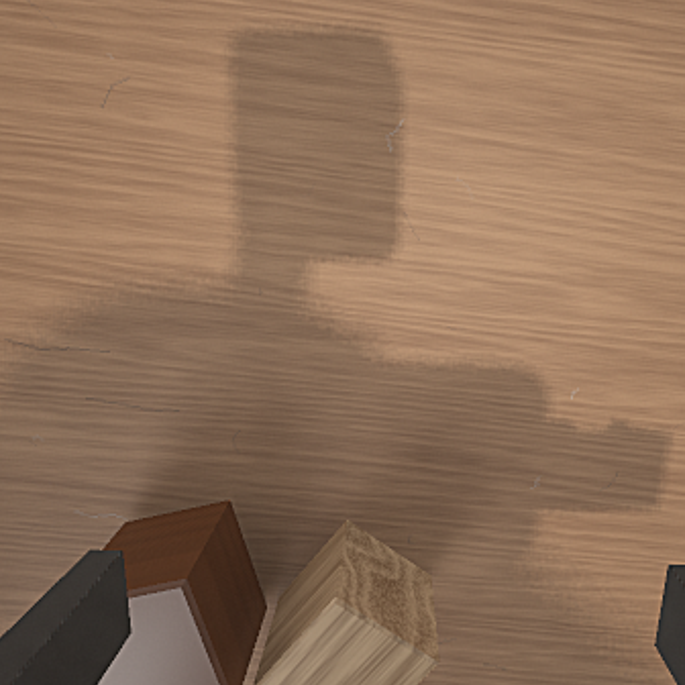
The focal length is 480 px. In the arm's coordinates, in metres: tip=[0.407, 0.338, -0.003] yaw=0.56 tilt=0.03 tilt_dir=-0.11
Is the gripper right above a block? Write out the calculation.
Block: pixel (349, 637)
Going straight down, the gripper lands at: (396, 445)
Offset right in the picture: about -0.010 m
Offset up in the picture: about -0.034 m
Picture right, in the arm's axes = (cos(yaw), sin(yaw)) = (cos(0.56), sin(0.56)) = (0.847, 0.531)
Picture up, in the arm's axes = (-sin(yaw), cos(yaw)) = (-0.531, 0.847)
Move = offset right * picture right + offset up * picture up = -0.010 * (0.847, 0.531) + (-0.034) * (-0.531, 0.847) = (0.010, -0.034) m
Goal = tip + move = (0.407, 0.338) + (0.010, -0.034) = (0.417, 0.304) m
Distance to move = sqrt(0.010^2 + (-0.034)^2) = 0.035 m
Lined up (within 0.02 m)? 0.035 >= 0.02, so no
